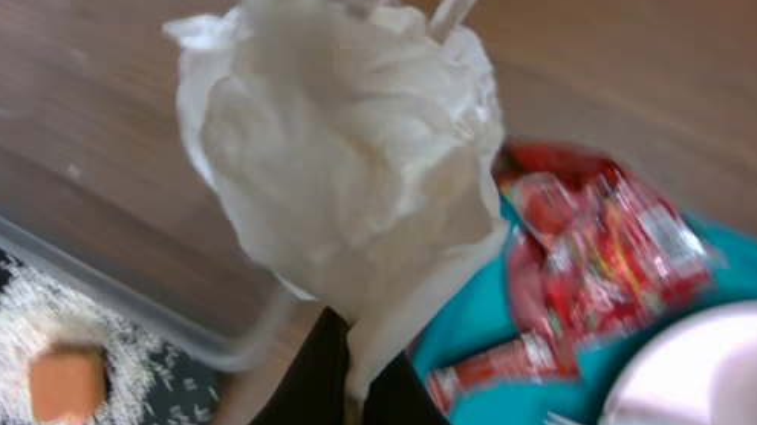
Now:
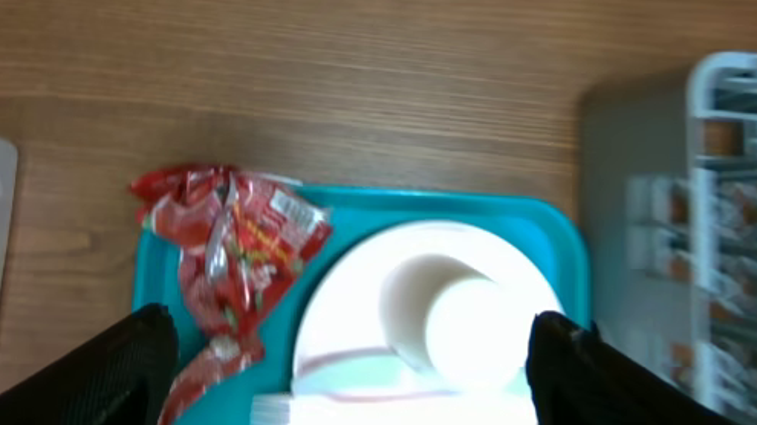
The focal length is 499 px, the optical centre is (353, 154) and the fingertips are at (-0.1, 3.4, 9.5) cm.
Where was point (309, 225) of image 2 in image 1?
[677, 259]
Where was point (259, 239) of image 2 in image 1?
[615, 253]
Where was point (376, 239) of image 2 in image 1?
[736, 314]
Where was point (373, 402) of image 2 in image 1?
out of view
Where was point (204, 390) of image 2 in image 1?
[497, 379]
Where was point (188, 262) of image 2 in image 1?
[529, 245]
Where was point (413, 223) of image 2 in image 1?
out of view
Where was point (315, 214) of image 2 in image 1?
[692, 250]
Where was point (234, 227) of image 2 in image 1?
[597, 230]
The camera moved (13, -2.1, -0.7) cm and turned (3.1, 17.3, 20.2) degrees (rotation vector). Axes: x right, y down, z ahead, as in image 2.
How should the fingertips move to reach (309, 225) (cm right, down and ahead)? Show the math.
Match in image 1: (677, 259)
Lens distortion: small
Corrected for the turn = (677, 259) rotated by (-3.1, -17.3, -20.2) degrees = (515, 191)
Shift in x = 515 - 309 = 206 px
Pixels from centre = 515 - 353 = 162 px
Depth = (focal length * move right - pixels from centre * move ahead) / shift = (499 * 13 - 162 * (-0.7)) / 206 = (6487 - (-113.4)) / 206 = 6600.4 / 206 = 32.0 cm
Right of the camera = (x - centre x) * depth / focal length = (309 - 353) * 32.0 / 499 = -2.8 cm
Down from the camera = (y - centre y) * depth / focal length = (225 - 154) * 32.0 / 499 = 4.6 cm
From the fingertips = (right, down, depth) - fingertips = (-2.8, 4.6, 32.0) - (-0.1, 3.4, 9.5) = (-2.7, 1.2, 22.5) cm
Between the fingers? no
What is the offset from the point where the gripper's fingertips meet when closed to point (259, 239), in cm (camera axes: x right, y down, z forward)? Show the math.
Match in image 1: (615, 253)
Lens distortion: small
Corrected for the turn = (615, 253) rotated by (-3.1, -17.3, -20.2) degrees = (468, 206)
Shift in x = 468 - 259 = 209 px
Pixels from centre = 468 - 353 = 115 px
Depth = (focal length * move right - pixels from centre * move ahead) / shift = (499 * 13 - 115 * (-0.7)) / 209 = (6487 - (-80.5)) / 209 = 6567.5 / 209 = 31.4 cm
Right of the camera = (x - centre x) * depth / focal length = (259 - 353) * 31.4 / 499 = -5.9 cm
Down from the camera = (y - centre y) * depth / focal length = (239 - 154) * 31.4 / 499 = 5.3 cm
From the fingertips = (right, down, depth) - fingertips = (-5.9, 5.3, 31.4) - (-0.1, 3.4, 9.5) = (-5.8, 1.9, 21.9) cm
Between the fingers? no
